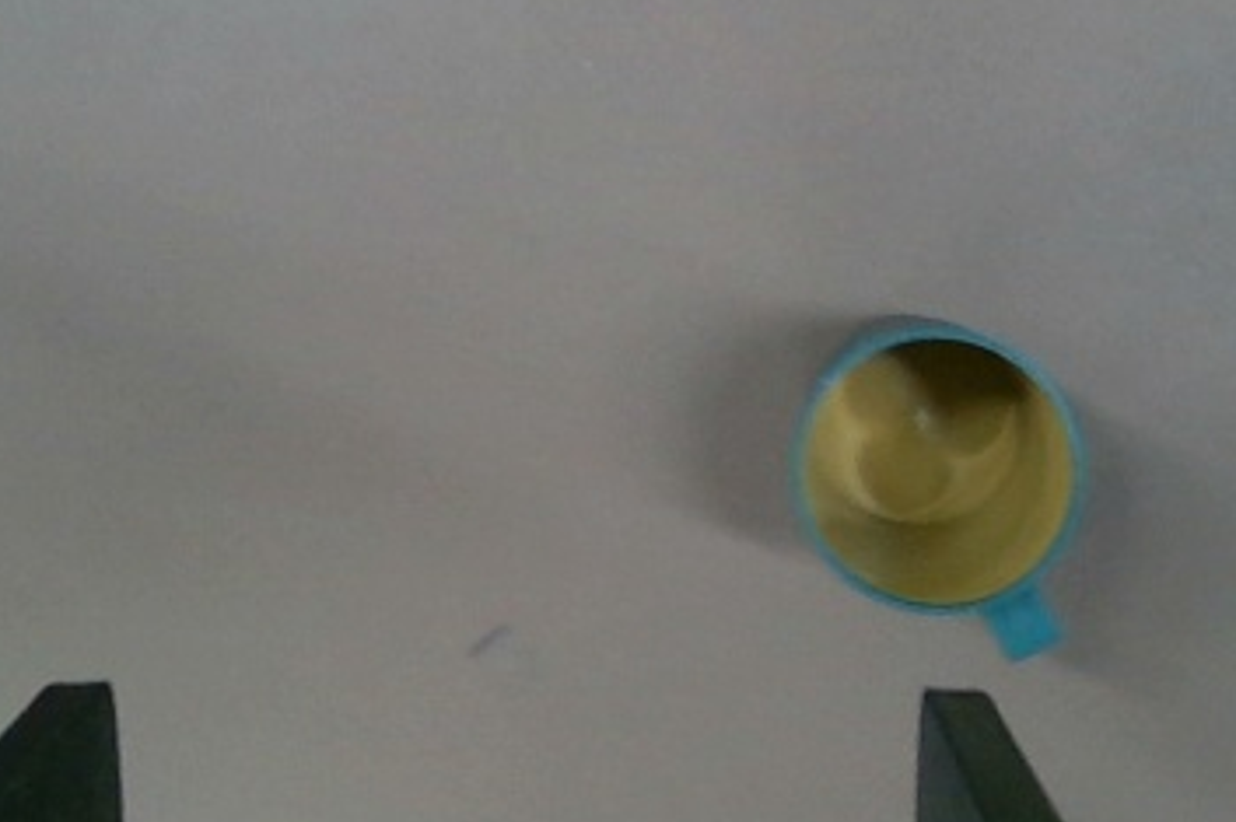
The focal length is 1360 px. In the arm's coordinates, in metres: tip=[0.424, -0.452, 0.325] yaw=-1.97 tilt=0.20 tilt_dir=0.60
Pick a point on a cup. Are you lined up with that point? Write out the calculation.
Cup: pixel (936, 445)
Going straight down, the gripper lands at: (730, 436)
Offset right in the picture ≈ 0.074 m
Offset up in the picture ≈ -0.003 m
Picture right, in the arm's axes = (cos(yaw), sin(yaw)) = (cos(-1.97), sin(-1.97)) = (-0.389, -0.921)
Picture up, in the arm's axes = (-sin(yaw), cos(yaw)) = (0.921, -0.389)
Move = offset right × picture right + offset up × picture up = 0.074 × (-0.389, -0.921) + (-0.003) × (0.921, -0.389) = (-0.032, -0.067) m
New position = tip + move = (0.424, -0.452) + (-0.032, -0.067) = (0.392, -0.519) m
Distance to move = √((-0.032)² + (-0.067)²) = 0.074 m
Lined up (within 0.02 m)? 0.074 ≥ 0.02, so no
